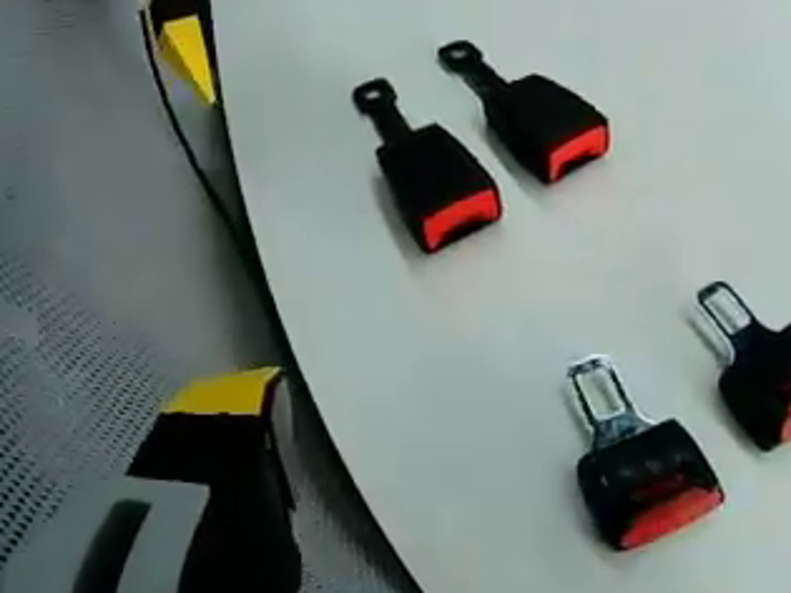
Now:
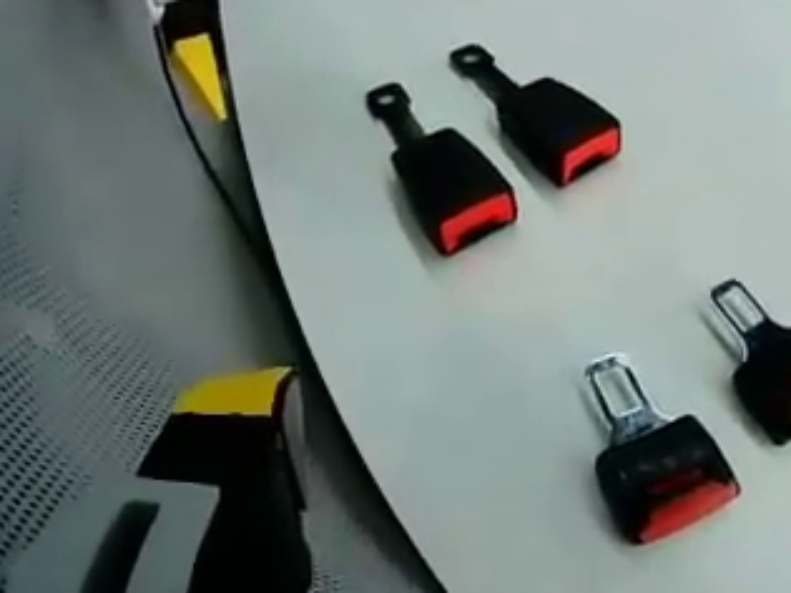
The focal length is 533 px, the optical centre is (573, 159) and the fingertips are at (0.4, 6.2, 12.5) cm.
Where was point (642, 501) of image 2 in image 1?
[623, 506]
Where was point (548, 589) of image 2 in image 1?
out of view
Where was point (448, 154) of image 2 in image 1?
[433, 150]
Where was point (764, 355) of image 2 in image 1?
[751, 358]
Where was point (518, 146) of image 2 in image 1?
[504, 143]
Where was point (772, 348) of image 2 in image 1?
[759, 350]
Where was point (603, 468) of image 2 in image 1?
[585, 473]
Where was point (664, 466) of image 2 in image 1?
[646, 471]
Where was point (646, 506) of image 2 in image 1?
[627, 512]
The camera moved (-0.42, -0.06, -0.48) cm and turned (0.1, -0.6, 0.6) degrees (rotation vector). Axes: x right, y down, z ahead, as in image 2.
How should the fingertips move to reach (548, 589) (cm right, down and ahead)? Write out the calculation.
In image 1: out of view, so can't triangulate
Depth by eye ≈ 16.7 cm
Right of the camera ≈ -1.0 cm
Down from the camera ≈ 17.8 cm
Offset = (right, down, depth) - fingertips = (-1.0, 17.8, 16.7) - (0.4, 6.2, 12.5) = (-1.4, 11.6, 4.2) cm
Would closing now pinch that exact spot? no
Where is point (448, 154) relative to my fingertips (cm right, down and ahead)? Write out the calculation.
In image 1: (433, 150)
Lens distortion: small
With the camera's turn undone = (433, 150) rotated by (-0.1, 0.6, -0.6) degrees = (439, 152)
Shift in x = 439 - 448 = -9 px, too small to triangulate
Depth by eye ≈ 30.1 cm
Right of the camera = (x - centre x) × depth / focal length = (448 - 573) × 30.1 / 533 = -7.1 cm
Down from the camera = (y - centre y) × depth / focal length = (154 - 159) × 30.1 / 533 = -0.3 cm
Offset = (right, down, depth) - fingertips = (-7.1, -0.3, 30.1) - (0.4, 6.2, 12.5) = (-7.5, -6.5, 17.6) cm
Would closing now pinch that exact spot? no
